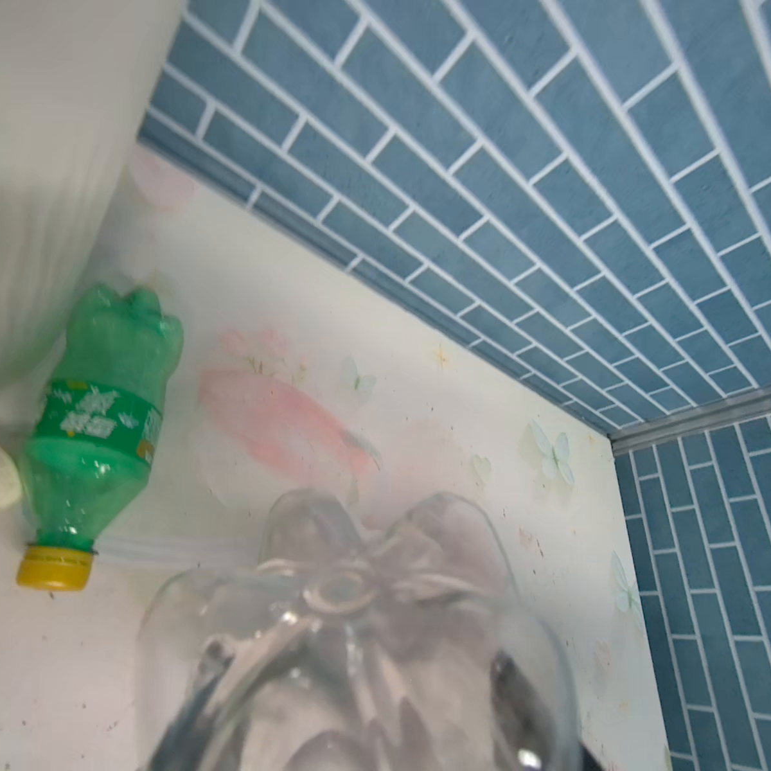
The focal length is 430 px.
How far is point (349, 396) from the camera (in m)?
0.42
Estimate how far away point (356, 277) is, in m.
0.52
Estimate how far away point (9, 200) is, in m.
0.12
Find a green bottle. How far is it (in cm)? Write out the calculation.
Pixel: (87, 453)
Opposite edges: (52, 590), (130, 292)
Size in pixels = √((130 - 52)² + (590 - 292)²) = 308 px
Real size ≈ 15.8 cm
Distance from the camera = focal length × real size / size in pixels = 430 × 15.8 / 308 = 22.1 cm
